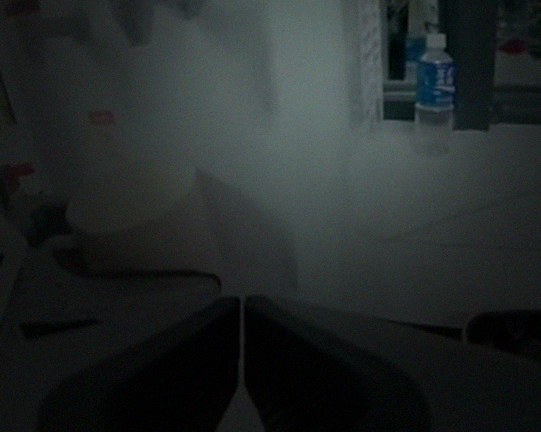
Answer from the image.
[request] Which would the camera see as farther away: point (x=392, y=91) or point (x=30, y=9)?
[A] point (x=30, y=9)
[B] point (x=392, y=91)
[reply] B
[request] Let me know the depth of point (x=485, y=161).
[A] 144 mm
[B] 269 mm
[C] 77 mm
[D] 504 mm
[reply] D
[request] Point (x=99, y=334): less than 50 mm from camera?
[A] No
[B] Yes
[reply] A
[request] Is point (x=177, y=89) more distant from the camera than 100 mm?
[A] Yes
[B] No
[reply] A
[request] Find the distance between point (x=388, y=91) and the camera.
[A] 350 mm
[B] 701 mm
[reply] B
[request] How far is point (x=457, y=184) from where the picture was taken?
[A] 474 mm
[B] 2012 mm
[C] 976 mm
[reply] A
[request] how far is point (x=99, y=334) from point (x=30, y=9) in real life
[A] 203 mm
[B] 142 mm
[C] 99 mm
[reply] A
